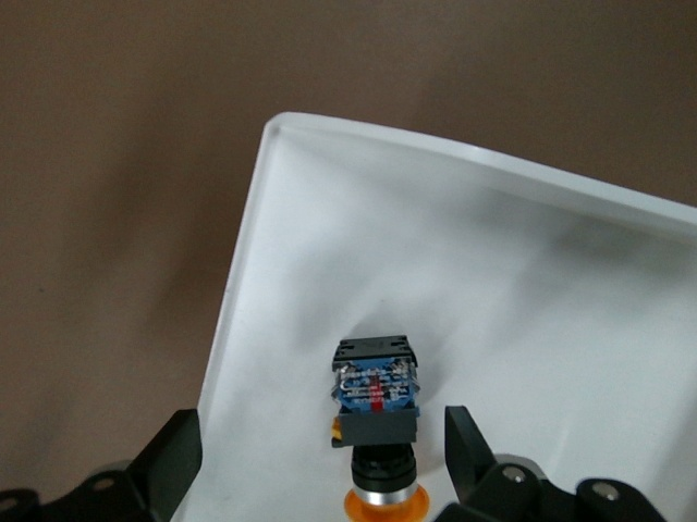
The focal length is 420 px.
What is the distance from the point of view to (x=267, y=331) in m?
0.245

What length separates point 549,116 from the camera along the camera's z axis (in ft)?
1.246

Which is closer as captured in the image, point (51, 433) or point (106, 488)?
point (106, 488)

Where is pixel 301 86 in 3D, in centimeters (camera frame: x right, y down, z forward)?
(-4.6, -16.1, 38.3)

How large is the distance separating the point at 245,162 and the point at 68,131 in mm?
174

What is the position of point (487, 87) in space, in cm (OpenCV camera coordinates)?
(12.3, -15.8, 37.8)

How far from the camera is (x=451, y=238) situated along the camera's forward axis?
23.3 cm

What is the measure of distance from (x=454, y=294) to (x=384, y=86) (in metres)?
0.227

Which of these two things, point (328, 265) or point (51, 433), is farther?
point (51, 433)

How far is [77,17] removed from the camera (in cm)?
38.1

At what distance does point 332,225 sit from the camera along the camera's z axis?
8.84 inches

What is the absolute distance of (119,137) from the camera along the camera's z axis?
0.397 m

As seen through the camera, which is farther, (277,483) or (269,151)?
(277,483)

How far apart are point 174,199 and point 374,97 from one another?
0.695ft

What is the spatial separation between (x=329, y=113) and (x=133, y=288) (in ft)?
0.852

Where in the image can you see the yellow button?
(376, 418)

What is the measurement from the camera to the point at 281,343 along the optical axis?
0.247 meters

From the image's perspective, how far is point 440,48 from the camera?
37.5cm
